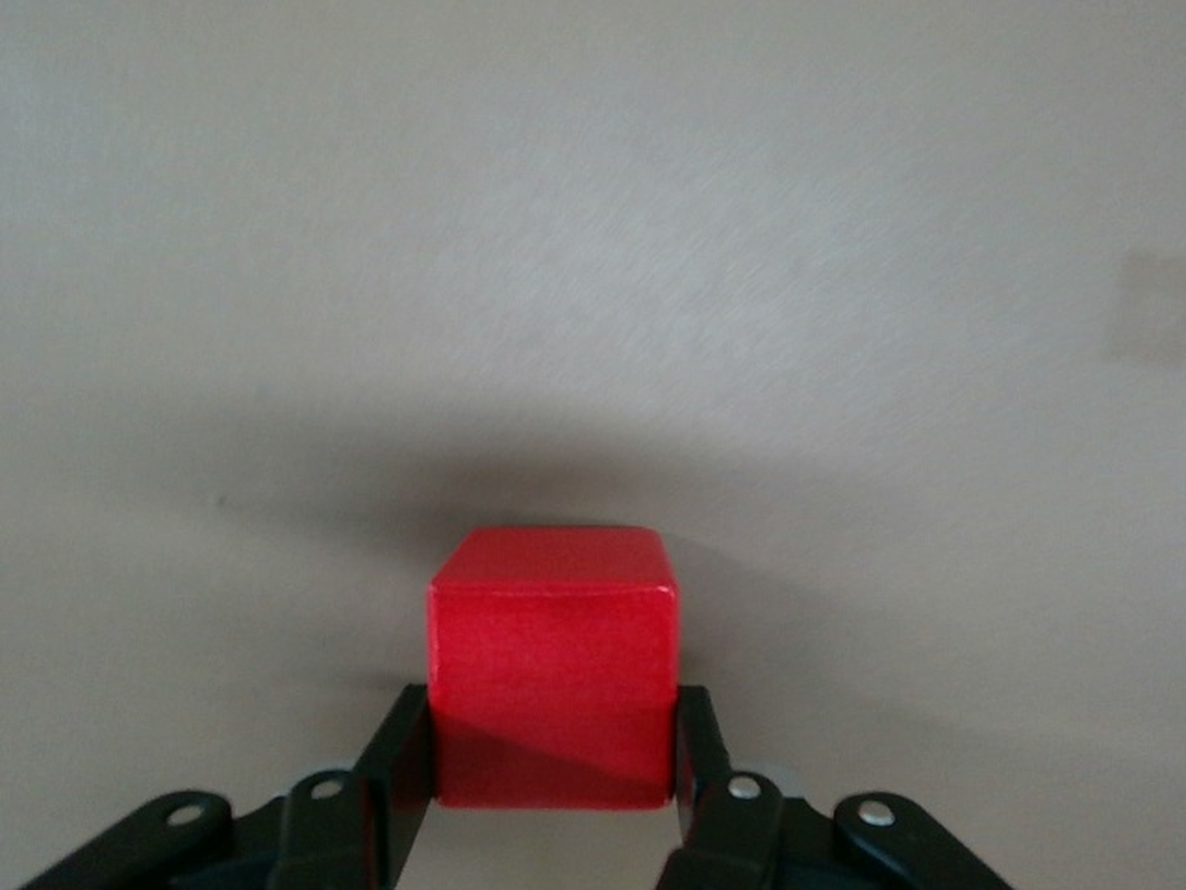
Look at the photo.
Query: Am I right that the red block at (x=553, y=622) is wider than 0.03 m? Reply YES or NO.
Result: YES
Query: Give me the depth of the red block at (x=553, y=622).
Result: ~5.6 in
